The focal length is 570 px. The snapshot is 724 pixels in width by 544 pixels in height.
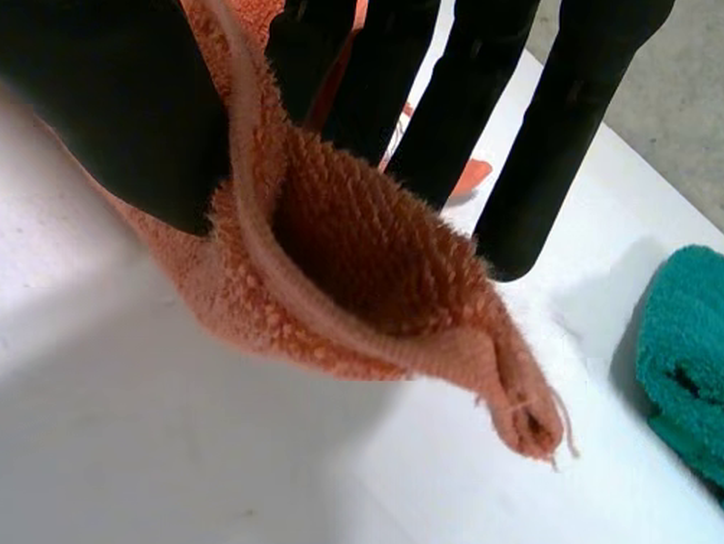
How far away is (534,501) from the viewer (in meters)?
0.21

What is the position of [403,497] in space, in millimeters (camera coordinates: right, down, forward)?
(13, 71, 181)

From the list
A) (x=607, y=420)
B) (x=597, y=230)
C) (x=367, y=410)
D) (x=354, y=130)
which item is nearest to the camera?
(x=354, y=130)

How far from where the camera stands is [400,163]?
0.13 m

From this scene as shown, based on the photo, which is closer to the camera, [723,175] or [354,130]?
[354,130]

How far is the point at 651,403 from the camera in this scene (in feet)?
0.93

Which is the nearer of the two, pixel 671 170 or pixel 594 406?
pixel 594 406

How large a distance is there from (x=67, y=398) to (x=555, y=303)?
0.23 m

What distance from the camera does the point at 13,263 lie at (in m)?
0.15

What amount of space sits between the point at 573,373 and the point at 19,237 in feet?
0.76

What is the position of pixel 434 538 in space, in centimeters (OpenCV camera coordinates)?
(2.3, 8.3, 18.0)

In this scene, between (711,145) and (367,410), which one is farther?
(711,145)

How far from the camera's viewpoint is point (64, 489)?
13.2 centimetres

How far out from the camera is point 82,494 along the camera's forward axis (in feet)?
0.44

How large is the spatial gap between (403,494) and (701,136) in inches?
21.34

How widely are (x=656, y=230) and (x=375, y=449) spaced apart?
1.133 feet

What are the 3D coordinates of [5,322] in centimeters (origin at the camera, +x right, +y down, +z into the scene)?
(-9.3, 1.3, 14.3)

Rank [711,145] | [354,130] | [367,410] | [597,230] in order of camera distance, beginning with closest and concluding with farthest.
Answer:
[354,130], [367,410], [597,230], [711,145]

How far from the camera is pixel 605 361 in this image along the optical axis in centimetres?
28.5

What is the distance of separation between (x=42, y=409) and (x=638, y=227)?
39.7 cm

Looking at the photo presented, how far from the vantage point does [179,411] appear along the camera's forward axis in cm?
15.5

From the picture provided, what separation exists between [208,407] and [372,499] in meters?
0.06

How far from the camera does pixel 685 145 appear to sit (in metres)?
0.58
